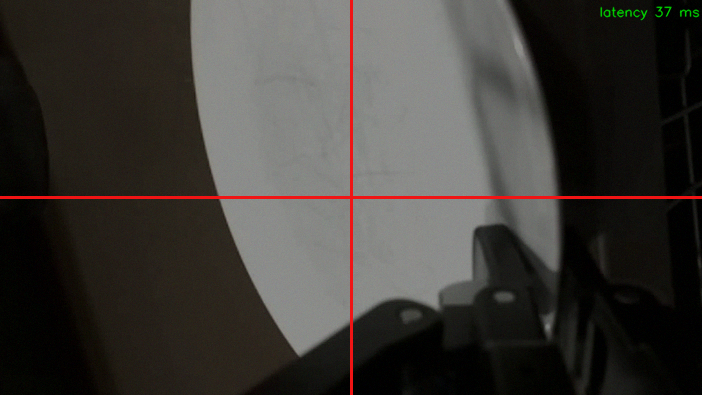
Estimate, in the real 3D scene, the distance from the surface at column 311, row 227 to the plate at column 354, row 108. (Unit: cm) Approx. 5.7 cm
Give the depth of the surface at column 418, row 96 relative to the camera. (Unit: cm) Approx. 18.7 cm
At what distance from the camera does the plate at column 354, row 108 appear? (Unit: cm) Approx. 21.3 cm
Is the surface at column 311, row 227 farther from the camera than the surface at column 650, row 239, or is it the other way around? The surface at column 311, row 227
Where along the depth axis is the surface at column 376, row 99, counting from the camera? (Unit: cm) Approx. 20.3 cm
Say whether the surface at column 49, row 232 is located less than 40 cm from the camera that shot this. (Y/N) N
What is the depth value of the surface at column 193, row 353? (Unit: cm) Approx. 43.8 cm
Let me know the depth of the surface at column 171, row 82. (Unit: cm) Approx. 35.2 cm
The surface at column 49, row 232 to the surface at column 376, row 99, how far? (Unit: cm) Approx. 46.8 cm
